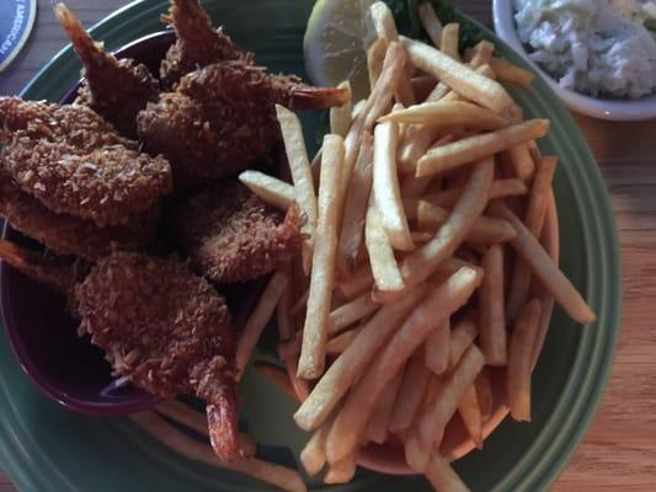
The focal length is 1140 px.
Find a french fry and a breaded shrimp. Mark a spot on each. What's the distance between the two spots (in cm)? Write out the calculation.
French fry: pixel (323, 262), depth ≈ 43.8 cm
Breaded shrimp: pixel (164, 335), depth ≈ 43.5 cm
Gap in the image plane ≈ 6.7 cm
Depth gap = 43.8 - 43.5 = 0.3 cm
Straight-line distance = √(gap in the image plane² + depth gap²) = √(6.7² + 0.3²) = 6.7 cm
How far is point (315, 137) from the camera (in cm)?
52.6
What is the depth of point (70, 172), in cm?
43.7
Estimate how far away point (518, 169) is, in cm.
46.2
